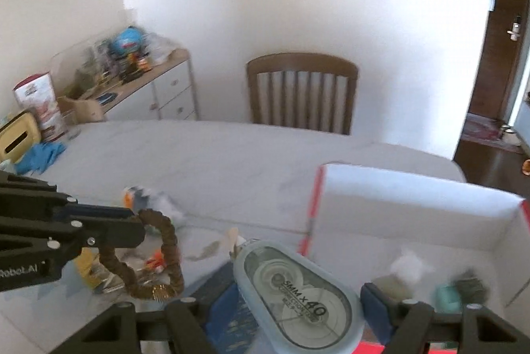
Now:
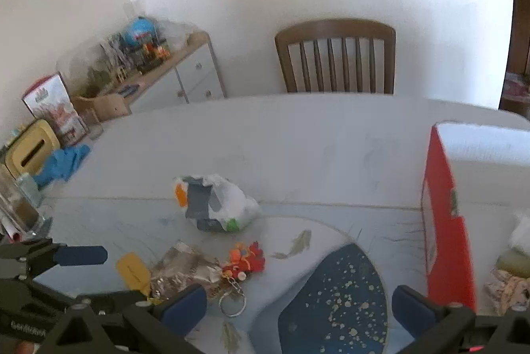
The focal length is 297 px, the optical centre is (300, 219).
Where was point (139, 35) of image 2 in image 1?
[126, 45]
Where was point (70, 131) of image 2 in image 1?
[51, 127]
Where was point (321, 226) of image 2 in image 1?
[229, 239]
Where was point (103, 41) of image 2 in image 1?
[93, 46]
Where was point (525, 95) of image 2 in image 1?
[494, 139]
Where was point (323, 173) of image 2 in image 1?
[243, 197]
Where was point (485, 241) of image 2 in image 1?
[366, 267]
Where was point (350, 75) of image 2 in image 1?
[312, 107]
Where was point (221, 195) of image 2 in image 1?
[154, 205]
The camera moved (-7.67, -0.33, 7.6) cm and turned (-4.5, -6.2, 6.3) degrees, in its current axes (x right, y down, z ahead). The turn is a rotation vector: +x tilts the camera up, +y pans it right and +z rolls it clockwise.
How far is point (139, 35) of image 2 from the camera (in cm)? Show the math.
Match in image 1: (126, 45)
Lens distortion: too large to triangulate
Estimated depth ≈ 91.8 cm
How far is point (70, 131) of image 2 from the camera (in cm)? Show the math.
Match in image 1: (51, 127)
Lens distortion: too large to triangulate
Estimated depth ≈ 62.5 cm
